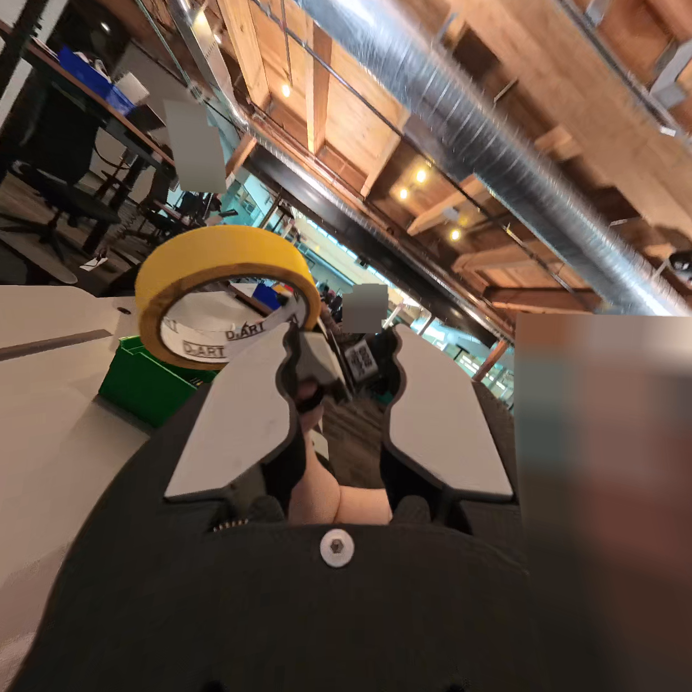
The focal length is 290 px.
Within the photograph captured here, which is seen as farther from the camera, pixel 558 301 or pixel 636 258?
pixel 558 301

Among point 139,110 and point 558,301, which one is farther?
point 558,301

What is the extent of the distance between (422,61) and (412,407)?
2.703 meters

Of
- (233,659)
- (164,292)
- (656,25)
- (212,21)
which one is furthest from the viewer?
(212,21)

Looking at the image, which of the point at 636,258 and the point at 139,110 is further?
the point at 636,258

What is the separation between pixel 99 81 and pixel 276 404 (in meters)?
2.555

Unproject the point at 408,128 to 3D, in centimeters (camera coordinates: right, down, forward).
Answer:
(52.2, -181.8, 242.3)

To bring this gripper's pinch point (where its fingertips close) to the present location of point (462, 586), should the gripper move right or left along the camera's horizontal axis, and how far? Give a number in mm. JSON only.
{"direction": "right", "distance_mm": 19}

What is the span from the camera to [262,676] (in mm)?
37

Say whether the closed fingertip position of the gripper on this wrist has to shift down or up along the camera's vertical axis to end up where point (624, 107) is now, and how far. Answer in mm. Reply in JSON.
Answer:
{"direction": "up", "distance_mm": 1440}

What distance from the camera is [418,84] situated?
202.2 cm

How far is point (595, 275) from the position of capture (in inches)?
102.03

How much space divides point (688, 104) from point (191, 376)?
314.8 centimetres

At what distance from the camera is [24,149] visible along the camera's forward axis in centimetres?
191.1

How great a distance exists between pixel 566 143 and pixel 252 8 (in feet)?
13.956

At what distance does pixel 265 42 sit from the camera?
4.136 m

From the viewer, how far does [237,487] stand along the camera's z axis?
63 mm

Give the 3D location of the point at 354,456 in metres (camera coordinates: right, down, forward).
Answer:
(0.082, 1.021, 2.692)

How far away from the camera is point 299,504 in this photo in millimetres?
386

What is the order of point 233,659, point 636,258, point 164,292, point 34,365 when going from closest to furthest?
1. point 233,659
2. point 164,292
3. point 34,365
4. point 636,258

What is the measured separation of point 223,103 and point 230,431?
6.637 m

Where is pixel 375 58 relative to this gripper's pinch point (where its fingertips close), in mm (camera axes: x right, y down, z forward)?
(205, -2008, 1893)

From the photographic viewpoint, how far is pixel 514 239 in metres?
3.367

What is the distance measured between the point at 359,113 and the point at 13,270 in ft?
15.465

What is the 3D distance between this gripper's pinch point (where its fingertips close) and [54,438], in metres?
0.439

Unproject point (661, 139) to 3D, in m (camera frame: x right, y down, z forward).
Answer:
(1.978, -1.293, 1.820)

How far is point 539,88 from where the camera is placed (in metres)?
1.832
